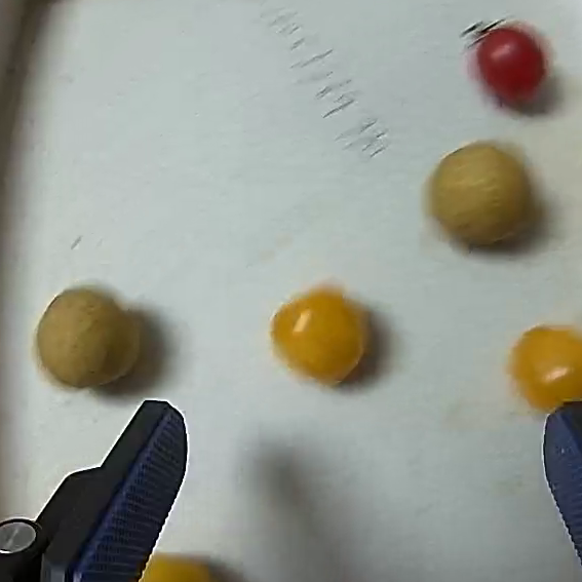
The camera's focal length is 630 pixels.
Looking through the camera, the red cherry tomato at pixel (509, 54) is about 16.7 cm away.
The white tray at pixel (201, 106) is at a depth of 18.1 cm.
To grasp the yellow tomato at pixel (320, 333), the gripper must open about 2.2 cm.
From the look of it, the yellow tomato at pixel (320, 333) is 14.2 cm from the camera.
